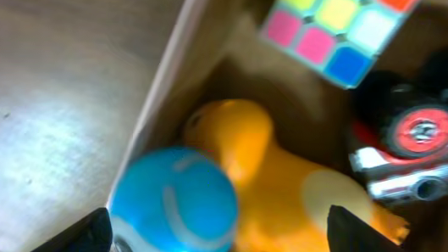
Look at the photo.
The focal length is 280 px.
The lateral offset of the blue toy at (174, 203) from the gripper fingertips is 0.6 inches to the left.
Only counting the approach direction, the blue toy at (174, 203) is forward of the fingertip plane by 0.8 inches.
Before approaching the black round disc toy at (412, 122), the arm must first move 3.7 inches to the right and 0.7 inches up.
